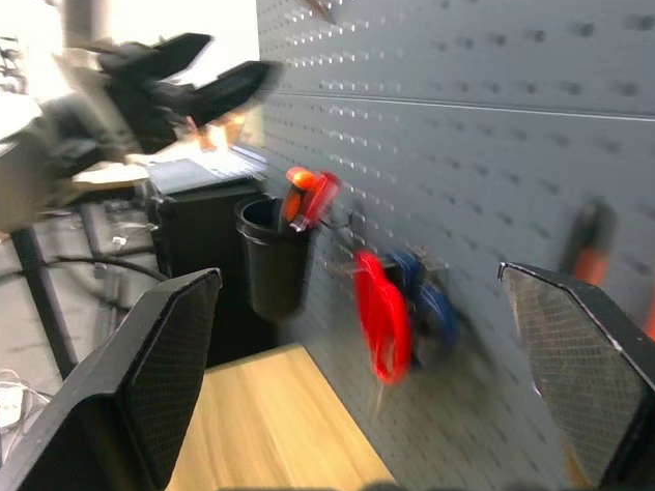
How much farther from the viewer is pixel [368, 207] than pixel [442, 55]? About 12.8 centimeters
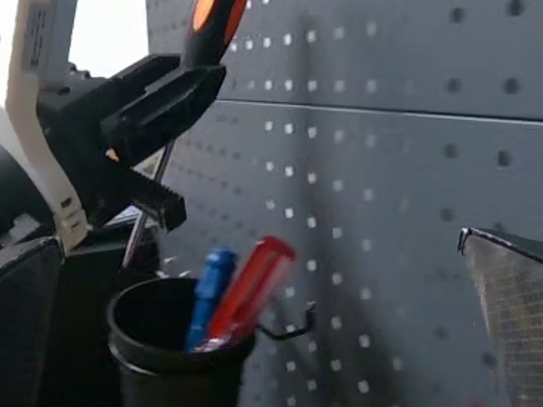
How much farther from the viewer is pixel [318, 17] than pixel [409, 191]? About 4.0 centimeters
